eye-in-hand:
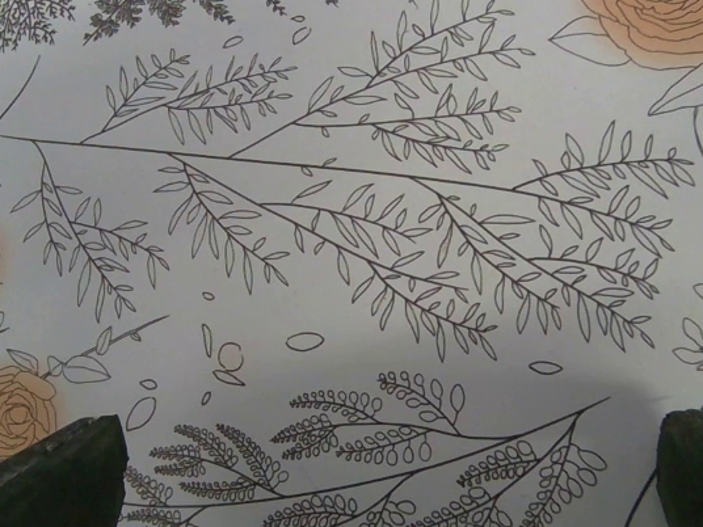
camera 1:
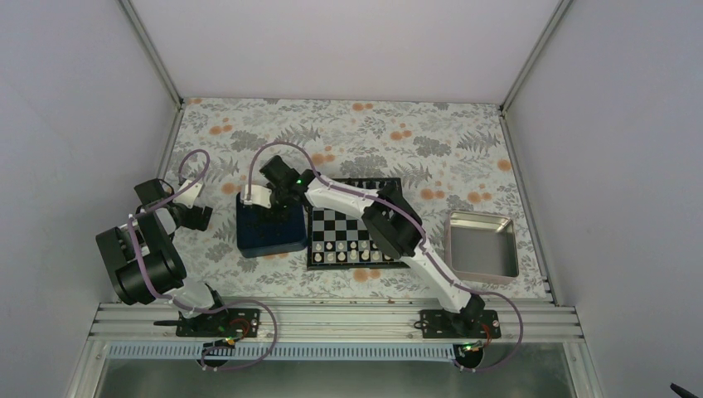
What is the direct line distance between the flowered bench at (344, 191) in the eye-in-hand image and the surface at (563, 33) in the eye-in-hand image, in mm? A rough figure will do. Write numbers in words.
Fifty-six millimetres
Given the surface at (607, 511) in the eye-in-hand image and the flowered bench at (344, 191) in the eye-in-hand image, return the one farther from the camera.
The flowered bench at (344, 191) in the eye-in-hand image
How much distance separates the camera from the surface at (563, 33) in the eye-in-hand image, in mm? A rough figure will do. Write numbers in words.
One hundred thirteen millimetres
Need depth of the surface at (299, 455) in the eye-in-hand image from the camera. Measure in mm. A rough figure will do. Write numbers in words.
One hundred fourteen millimetres
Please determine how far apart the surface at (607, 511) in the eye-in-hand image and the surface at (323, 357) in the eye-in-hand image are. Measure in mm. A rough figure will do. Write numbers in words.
Fifty-nine millimetres
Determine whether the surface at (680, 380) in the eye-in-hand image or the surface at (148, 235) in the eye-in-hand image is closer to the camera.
The surface at (680, 380) in the eye-in-hand image
